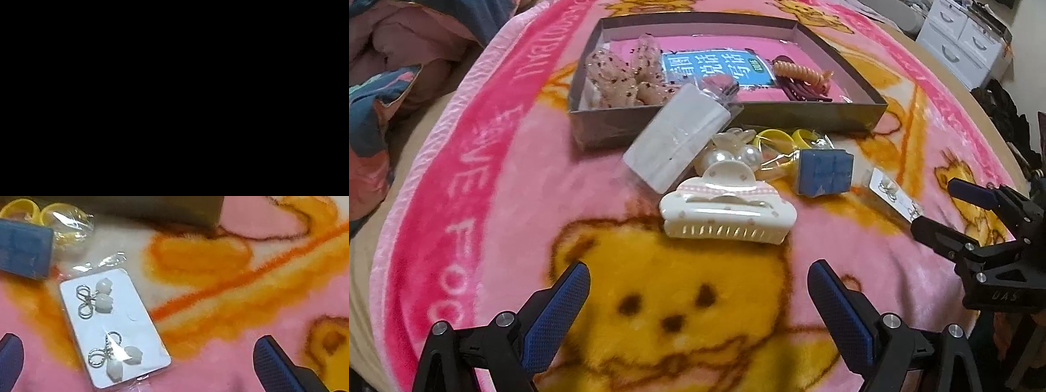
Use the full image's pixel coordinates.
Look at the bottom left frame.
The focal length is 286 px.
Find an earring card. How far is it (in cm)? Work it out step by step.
Position in the image: (115, 325)
Edges: (74, 341), (147, 312)
Span in the image = sqrt((147 - 74)**2 + (341 - 312)**2) = 79 px
Physical span ~ 4.1 cm
Distance from the camera = focal length * physical span / span in the image = 286 * 4.1 / 79 = 14.8 cm
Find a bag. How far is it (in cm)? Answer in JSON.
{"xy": [47, 215], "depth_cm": 19.9}
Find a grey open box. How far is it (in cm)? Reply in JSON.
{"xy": [122, 196], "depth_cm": 19.8}
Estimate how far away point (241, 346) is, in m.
0.142
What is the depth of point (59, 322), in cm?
15.3
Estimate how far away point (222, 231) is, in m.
0.204
